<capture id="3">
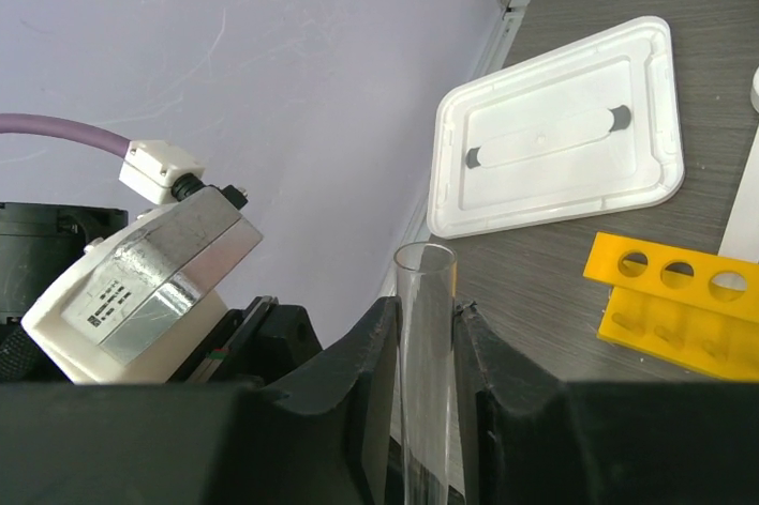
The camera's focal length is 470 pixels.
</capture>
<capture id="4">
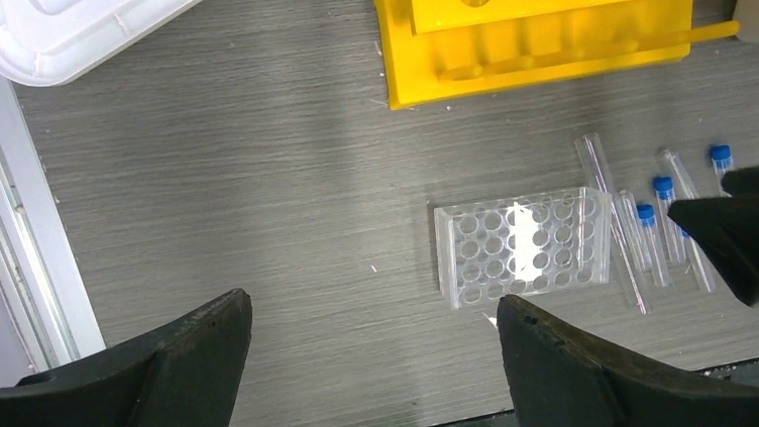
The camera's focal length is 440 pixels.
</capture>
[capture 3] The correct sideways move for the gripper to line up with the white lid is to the right.
